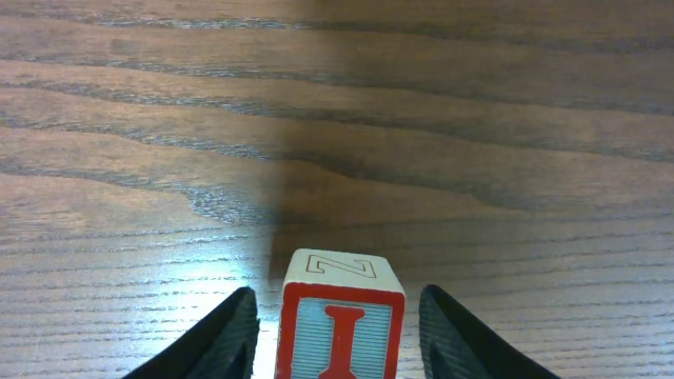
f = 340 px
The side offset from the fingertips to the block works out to 0.2 centimeters right.
